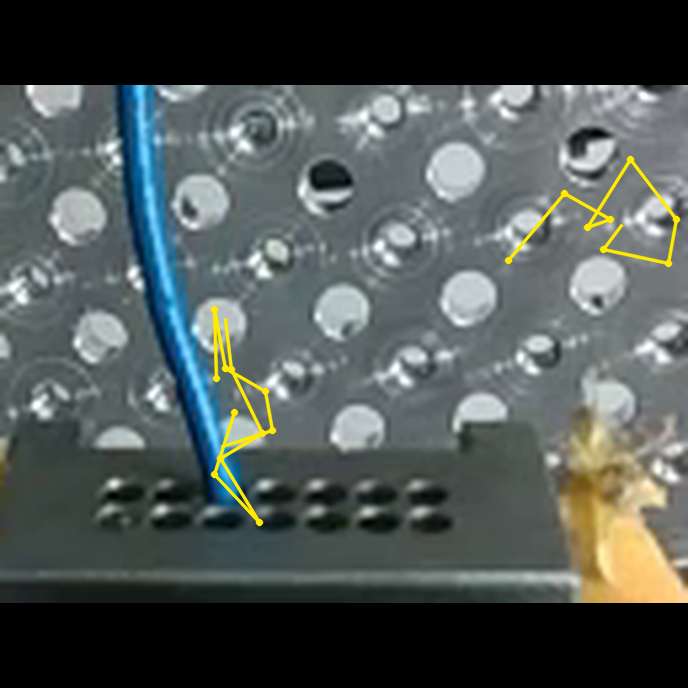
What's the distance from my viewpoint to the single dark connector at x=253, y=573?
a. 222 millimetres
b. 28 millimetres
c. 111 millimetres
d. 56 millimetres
c
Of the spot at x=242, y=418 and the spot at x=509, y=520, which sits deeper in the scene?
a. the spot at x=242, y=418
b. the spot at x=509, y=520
a
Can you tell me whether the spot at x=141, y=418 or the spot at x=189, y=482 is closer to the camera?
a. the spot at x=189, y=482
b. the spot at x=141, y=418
a
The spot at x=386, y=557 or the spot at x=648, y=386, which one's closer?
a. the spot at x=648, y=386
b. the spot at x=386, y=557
b
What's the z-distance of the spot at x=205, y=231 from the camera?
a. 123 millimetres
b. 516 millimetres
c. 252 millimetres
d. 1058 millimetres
c
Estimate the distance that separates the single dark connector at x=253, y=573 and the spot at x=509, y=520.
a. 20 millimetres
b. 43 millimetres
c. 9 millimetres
a
